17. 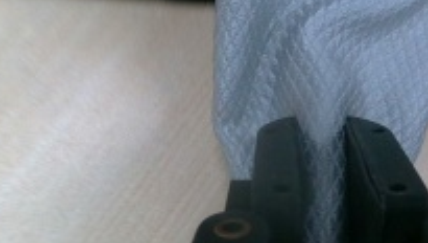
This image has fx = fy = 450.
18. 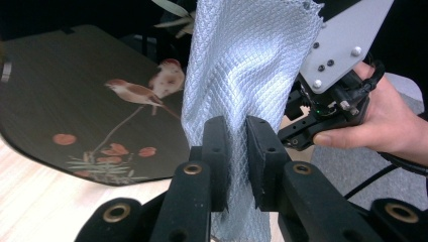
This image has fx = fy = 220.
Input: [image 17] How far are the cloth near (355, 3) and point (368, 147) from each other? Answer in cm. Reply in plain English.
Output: Roughly 3.2 cm.
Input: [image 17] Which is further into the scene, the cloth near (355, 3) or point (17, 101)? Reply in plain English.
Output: Point (17, 101) is more distant.
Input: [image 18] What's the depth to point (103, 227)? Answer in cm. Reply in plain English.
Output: I'd estimate 5.2 cm.
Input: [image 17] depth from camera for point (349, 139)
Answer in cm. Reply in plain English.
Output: That's 8.9 cm.
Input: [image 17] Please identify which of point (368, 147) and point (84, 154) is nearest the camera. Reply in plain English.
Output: It looks like point (368, 147) is nearer.
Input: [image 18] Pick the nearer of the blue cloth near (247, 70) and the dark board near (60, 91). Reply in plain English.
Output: The blue cloth, I think.
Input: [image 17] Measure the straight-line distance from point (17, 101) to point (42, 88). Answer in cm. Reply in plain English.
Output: ~0.7 cm
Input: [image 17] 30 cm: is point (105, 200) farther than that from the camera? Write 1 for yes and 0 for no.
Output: 0
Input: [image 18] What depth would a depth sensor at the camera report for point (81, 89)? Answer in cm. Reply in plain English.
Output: That's 13.6 cm.
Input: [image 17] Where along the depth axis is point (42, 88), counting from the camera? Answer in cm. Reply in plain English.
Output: The camera is 13.5 cm from point (42, 88).
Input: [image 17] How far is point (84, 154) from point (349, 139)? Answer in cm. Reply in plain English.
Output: My estimate is 7.6 cm.
